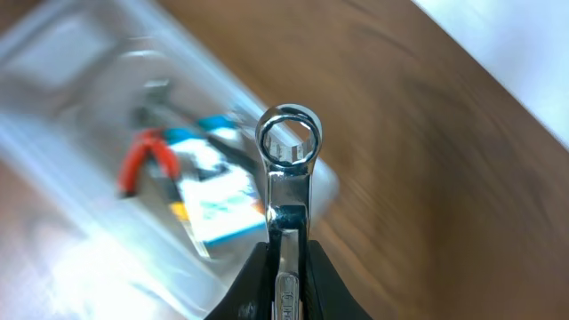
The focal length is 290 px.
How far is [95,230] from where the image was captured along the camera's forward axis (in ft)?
1.120

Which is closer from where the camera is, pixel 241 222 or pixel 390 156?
pixel 241 222

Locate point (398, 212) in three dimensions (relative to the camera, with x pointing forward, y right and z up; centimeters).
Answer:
(38.2, 15.5, -7.2)

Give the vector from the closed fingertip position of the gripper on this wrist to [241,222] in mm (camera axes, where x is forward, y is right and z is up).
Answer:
(239, -47, -39)

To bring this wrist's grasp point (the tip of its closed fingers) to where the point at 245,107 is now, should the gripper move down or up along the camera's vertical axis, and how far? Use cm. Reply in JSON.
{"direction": "up", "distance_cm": 10.3}

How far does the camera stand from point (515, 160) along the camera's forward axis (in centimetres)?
40.8

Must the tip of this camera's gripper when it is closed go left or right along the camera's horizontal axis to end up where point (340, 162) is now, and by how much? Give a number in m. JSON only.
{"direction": "right", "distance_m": 0.077}

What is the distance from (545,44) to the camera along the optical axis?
0.326 metres

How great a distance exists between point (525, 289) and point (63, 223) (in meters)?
0.599

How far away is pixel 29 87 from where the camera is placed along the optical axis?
35.6 centimetres

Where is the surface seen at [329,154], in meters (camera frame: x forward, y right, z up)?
(0.383, 0.063, 0.006)

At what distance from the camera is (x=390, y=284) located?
1.210 feet

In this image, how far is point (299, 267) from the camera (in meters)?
0.077

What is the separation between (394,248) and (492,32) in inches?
11.94

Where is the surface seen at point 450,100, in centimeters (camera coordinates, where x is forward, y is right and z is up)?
(41.0, 24.1, 8.4)

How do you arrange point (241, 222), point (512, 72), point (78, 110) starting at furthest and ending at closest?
point (512, 72) → point (78, 110) → point (241, 222)

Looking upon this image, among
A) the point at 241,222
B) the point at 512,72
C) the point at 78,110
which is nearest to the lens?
the point at 241,222

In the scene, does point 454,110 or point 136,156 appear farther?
point 454,110

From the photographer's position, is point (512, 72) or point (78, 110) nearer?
point (78, 110)

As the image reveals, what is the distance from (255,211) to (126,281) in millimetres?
175

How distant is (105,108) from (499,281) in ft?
1.847

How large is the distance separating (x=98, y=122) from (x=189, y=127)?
113 millimetres

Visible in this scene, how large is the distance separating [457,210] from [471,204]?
0.023 m

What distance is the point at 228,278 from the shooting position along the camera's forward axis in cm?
35.0

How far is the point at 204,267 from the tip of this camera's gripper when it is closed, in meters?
0.288

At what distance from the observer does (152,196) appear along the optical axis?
0.353 metres

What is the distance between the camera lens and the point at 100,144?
355 millimetres
